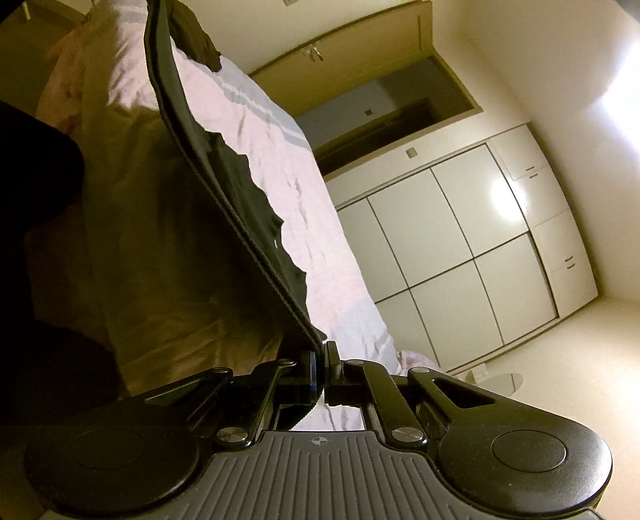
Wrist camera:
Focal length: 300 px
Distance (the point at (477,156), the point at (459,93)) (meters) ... 0.78
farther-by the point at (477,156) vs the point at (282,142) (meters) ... 1.18
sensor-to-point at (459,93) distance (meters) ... 2.39
